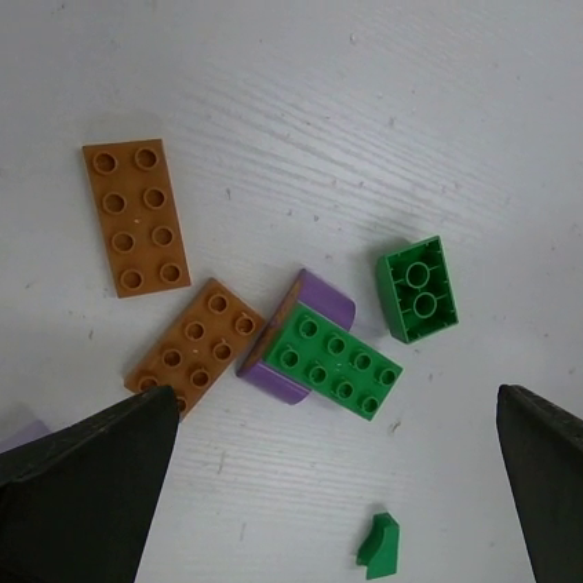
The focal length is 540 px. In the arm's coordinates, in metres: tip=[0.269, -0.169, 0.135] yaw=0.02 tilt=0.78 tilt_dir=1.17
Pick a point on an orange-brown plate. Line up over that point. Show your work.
Orange-brown plate: pixel (196, 349)
Going straight down, the gripper lands at: (250, 330)
Offset right in the image: about -0.024 m
Offset up in the image: about -0.008 m
Image right, in the arm's axes = (cos(yaw), sin(yaw)) = (cos(0.02), sin(0.02)) = (1.000, 0.020)
Image up, in the arm's axes = (-sin(yaw), cos(yaw)) = (-0.020, 1.000)
Move = offset right * image right + offset up * image up = -0.024 * (1.000, 0.020) + (-0.008) * (-0.020, 1.000) = (-0.024, -0.008) m
Target = tip + move = (0.269, -0.169) + (-0.024, -0.008) = (0.245, -0.177) m
Length of the move = sqrt((-0.024)^2 + (-0.008)^2) = 0.025 m
Lined up before moving (within 0.02 m)? 0.025 >= 0.02, so no
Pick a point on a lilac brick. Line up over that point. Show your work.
Lilac brick: pixel (324, 295)
Going straight down, the gripper lands at: (250, 330)
Offset right in the image: about 0.036 m
Offset up in the image: about 0.015 m
Image right, in the arm's axes = (cos(yaw), sin(yaw)) = (cos(0.02), sin(0.02)) = (1.000, 0.020)
Image up, in the arm's axes = (-sin(yaw), cos(yaw)) = (-0.020, 1.000)
Move = offset right * image right + offset up * image up = 0.036 * (1.000, 0.020) + 0.015 * (-0.020, 1.000) = (0.036, 0.016) m
Target = tip + move = (0.269, -0.169) + (0.036, 0.016) = (0.305, -0.153) m
Length of the move = sqrt(0.036^2 + 0.016^2) = 0.039 m
Lined up before moving (within 0.02 m)? 0.039 >= 0.02, so no
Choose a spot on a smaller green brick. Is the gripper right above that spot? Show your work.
Smaller green brick: pixel (418, 288)
Going straight down, the gripper lands at: (250, 330)
Offset right in the image: about 0.085 m
Offset up in the image: about 0.016 m
Image right, in the arm's axes = (cos(yaw), sin(yaw)) = (cos(0.02), sin(0.02)) = (1.000, 0.020)
Image up, in the arm's axes = (-sin(yaw), cos(yaw)) = (-0.020, 1.000)
Move = offset right * image right + offset up * image up = 0.085 * (1.000, 0.020) + 0.016 * (-0.020, 1.000) = (0.085, 0.018) m
Target = tip + move = (0.269, -0.169) + (0.085, 0.018) = (0.354, -0.151) m
Length of the move = sqrt(0.085^2 + 0.018^2) = 0.087 m
Lined up (within 0.02 m)? 0.087 >= 0.02, so no
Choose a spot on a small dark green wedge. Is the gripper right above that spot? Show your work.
Small dark green wedge: pixel (378, 545)
Going straight down, the gripper lands at: (250, 330)
Offset right in the image: about 0.068 m
Offset up in the image: about -0.129 m
Image right, in the arm's axes = (cos(yaw), sin(yaw)) = (cos(0.02), sin(0.02)) = (1.000, 0.020)
Image up, in the arm's axes = (-sin(yaw), cos(yaw)) = (-0.020, 1.000)
Move = offset right * image right + offset up * image up = 0.068 * (1.000, 0.020) + (-0.129) * (-0.020, 1.000) = (0.071, -0.128) m
Target = tip + move = (0.269, -0.169) + (0.071, -0.128) = (0.340, -0.297) m
Length of the move = sqrt(0.071^2 + (-0.128)^2) = 0.146 m
Lined up (within 0.02 m)? 0.146 >= 0.02, so no
